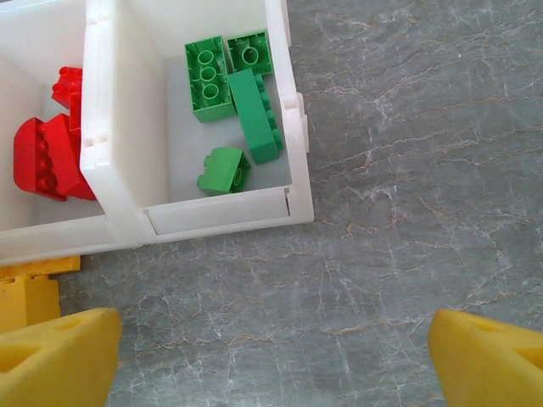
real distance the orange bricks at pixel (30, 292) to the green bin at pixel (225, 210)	156 mm.
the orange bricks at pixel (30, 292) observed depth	234 mm.
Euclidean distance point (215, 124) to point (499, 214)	220 mm.
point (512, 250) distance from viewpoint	220 mm.
